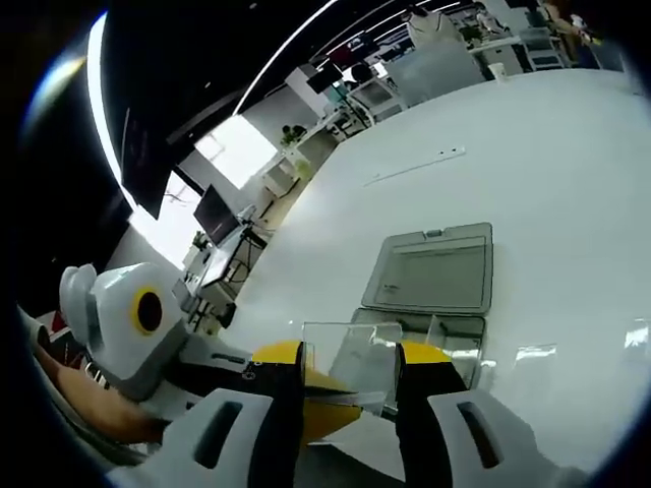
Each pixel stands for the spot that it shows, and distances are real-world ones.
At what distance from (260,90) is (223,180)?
262.6cm

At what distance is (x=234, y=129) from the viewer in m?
4.031

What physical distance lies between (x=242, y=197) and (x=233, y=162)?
874mm

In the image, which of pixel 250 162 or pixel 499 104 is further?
pixel 250 162

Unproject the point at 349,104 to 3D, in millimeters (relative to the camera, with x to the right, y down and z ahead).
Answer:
(123, -2610, 3282)

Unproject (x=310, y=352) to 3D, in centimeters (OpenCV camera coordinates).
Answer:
(-1.7, 5.5, 10.2)

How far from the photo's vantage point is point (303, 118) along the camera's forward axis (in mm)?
5184

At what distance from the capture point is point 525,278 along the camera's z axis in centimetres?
18.0

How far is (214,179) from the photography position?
3.763m

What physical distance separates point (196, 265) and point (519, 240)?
278.6 centimetres

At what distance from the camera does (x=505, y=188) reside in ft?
0.878

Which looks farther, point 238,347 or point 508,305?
point 238,347

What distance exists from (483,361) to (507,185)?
0.900ft

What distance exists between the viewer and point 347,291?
1.224ft

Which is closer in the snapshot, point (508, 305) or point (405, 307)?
point (508, 305)

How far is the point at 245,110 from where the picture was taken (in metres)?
4.176

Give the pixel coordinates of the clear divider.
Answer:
(351, 356)

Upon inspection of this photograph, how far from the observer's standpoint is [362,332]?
0.108 m
